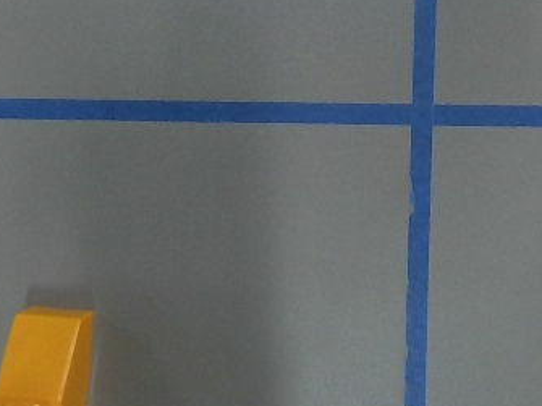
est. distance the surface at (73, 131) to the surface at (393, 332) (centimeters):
18
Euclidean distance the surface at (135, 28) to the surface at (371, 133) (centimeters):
12
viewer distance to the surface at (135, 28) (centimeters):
35
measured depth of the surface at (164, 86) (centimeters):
35
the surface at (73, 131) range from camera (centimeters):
36
